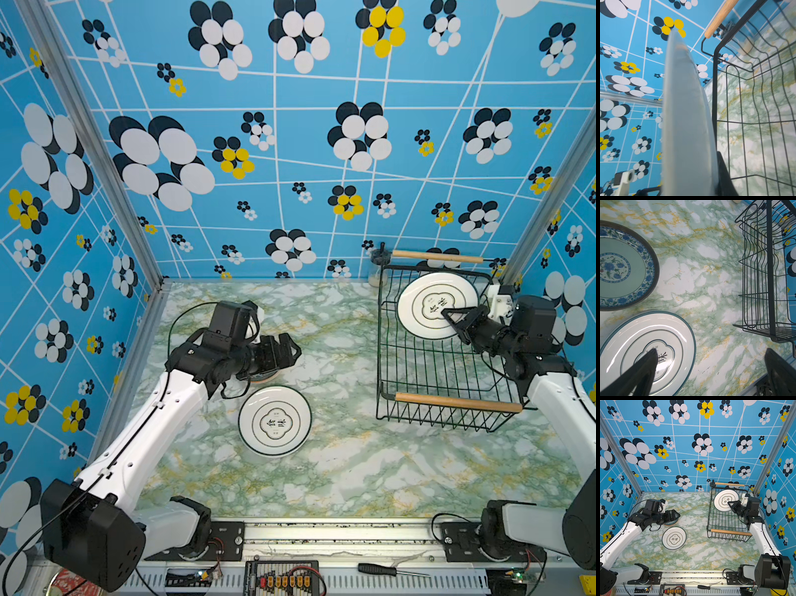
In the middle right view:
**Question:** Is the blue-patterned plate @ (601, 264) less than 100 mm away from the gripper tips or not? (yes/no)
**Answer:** no

